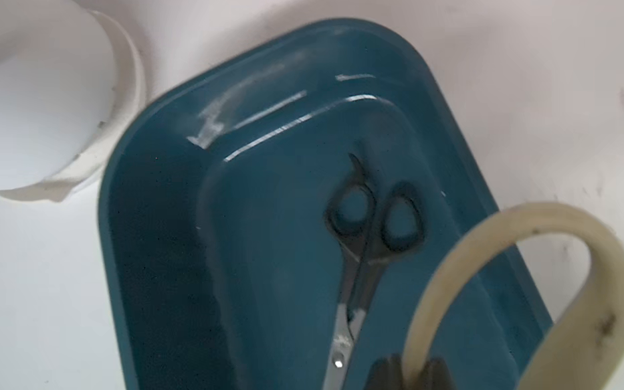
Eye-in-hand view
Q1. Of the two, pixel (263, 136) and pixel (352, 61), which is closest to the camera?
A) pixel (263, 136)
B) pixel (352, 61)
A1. B

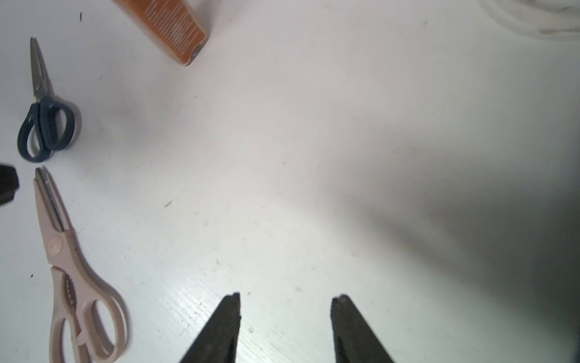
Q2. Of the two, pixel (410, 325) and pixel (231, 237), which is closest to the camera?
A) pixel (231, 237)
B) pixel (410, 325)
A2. B

